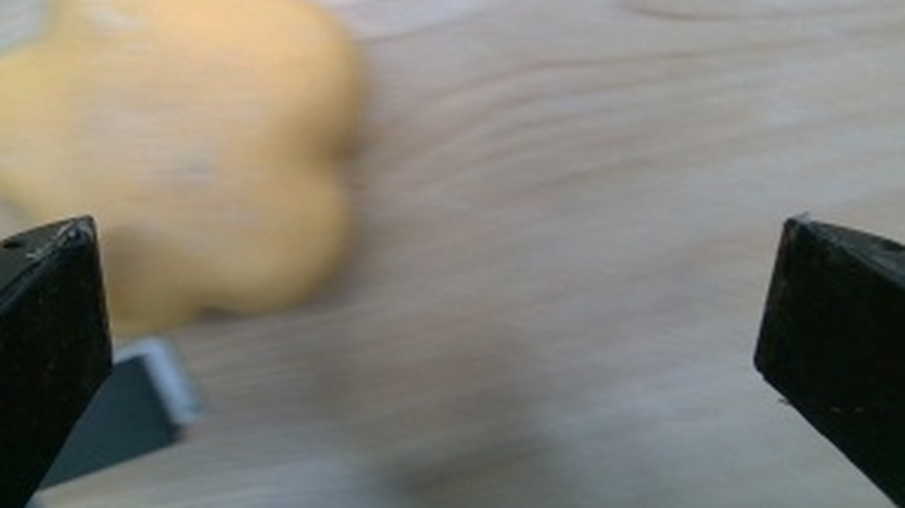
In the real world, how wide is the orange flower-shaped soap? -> Roughly 5.7 cm
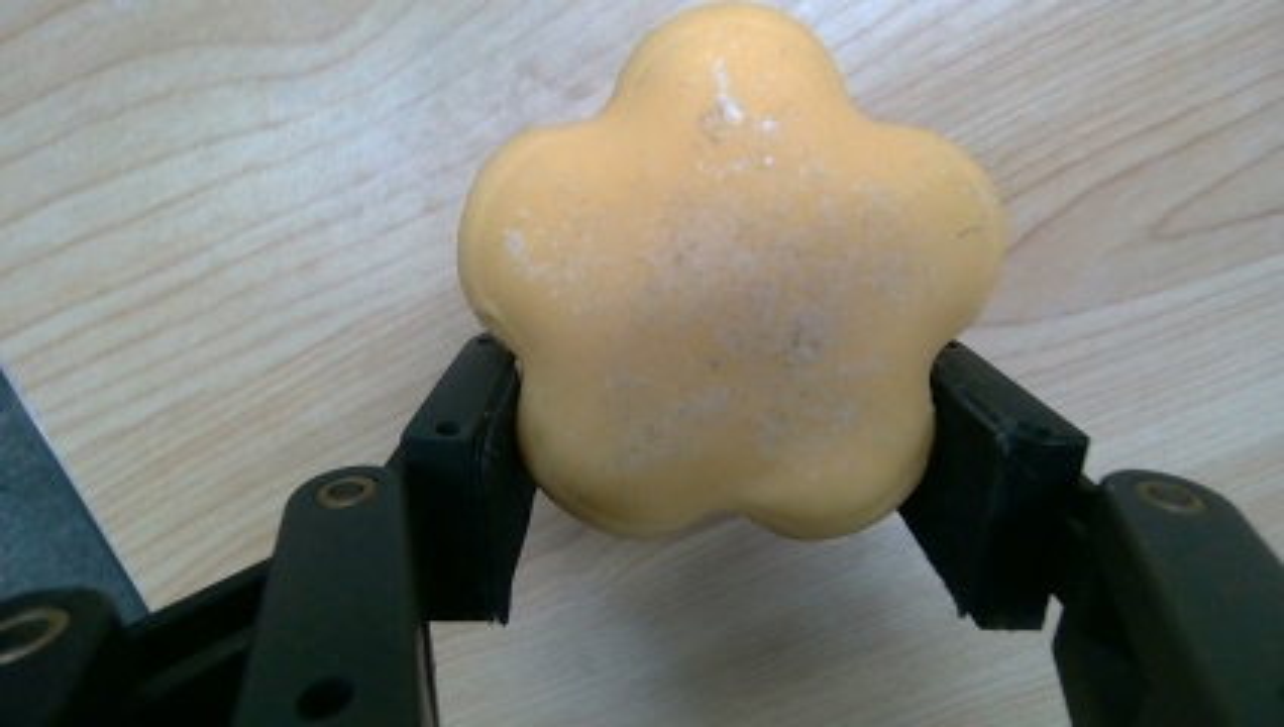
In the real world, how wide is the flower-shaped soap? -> Roughly 6.3 cm
